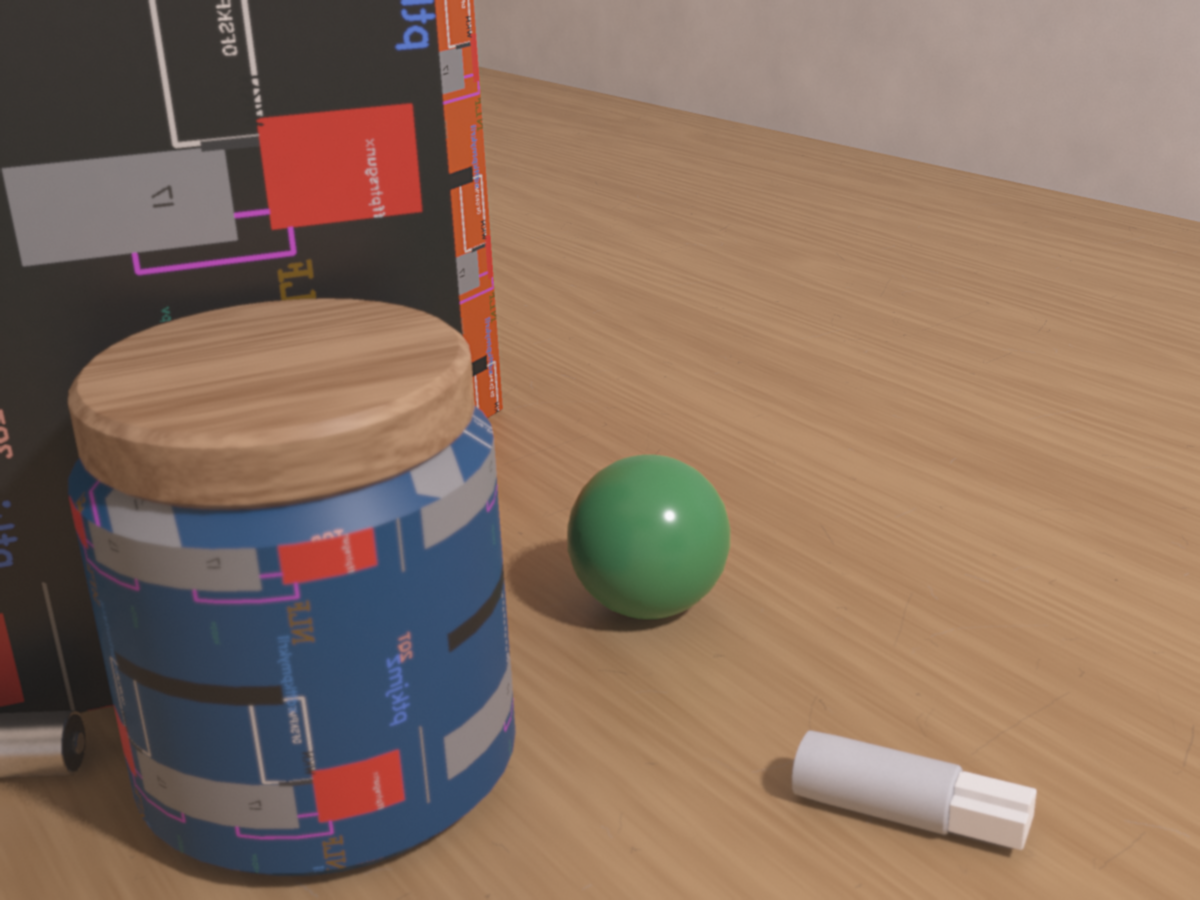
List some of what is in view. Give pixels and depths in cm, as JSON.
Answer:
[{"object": "jar", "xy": [296, 580], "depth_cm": 25.1}, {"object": "plug", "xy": [911, 789], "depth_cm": 28.5}]

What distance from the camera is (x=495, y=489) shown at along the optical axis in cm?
28.8

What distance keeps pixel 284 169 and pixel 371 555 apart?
9.9cm

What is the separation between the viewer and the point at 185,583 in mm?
251

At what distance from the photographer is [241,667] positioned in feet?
0.84

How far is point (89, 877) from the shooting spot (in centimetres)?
28.7

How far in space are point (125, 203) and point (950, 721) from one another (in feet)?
0.71

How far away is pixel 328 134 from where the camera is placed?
307 millimetres

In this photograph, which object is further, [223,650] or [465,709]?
[465,709]

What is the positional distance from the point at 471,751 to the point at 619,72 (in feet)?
2.74

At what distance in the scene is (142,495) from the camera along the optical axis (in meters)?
0.25

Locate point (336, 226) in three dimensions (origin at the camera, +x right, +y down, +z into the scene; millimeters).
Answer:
(-59, -50, 315)

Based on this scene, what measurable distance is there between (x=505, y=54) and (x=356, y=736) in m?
0.98

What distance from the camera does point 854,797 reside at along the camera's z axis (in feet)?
0.95

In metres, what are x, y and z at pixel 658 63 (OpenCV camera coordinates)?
(0.042, -0.277, 1.008)

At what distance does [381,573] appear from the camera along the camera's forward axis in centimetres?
25.7

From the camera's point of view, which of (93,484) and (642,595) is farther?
(642,595)

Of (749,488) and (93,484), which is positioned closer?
(93,484)
